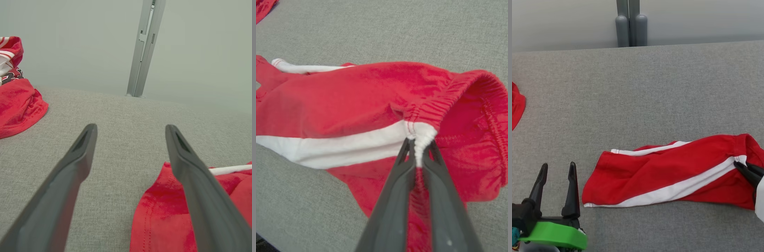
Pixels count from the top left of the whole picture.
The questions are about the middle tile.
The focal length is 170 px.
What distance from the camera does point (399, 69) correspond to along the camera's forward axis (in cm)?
13.5

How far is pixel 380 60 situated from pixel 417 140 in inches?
6.37

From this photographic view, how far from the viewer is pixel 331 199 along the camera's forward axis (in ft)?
0.608

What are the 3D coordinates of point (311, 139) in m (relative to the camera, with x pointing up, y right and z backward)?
(-0.012, -0.060, -0.161)

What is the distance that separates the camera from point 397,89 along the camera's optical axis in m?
0.131

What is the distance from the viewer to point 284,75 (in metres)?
0.203

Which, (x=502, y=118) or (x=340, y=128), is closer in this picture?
(x=502, y=118)

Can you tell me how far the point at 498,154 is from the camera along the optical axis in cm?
10.3

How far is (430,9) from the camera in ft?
0.771

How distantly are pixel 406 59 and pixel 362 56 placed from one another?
0.062 m

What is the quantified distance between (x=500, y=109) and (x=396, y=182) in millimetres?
88

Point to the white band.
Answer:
(421, 138)

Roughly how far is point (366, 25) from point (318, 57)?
85 mm

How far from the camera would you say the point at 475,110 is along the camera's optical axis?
4.41 inches

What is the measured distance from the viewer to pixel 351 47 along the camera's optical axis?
250mm

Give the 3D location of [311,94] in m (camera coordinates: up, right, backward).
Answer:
(0.028, -0.061, -0.164)

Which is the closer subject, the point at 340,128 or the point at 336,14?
the point at 340,128

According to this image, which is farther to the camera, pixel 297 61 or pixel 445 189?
pixel 297 61
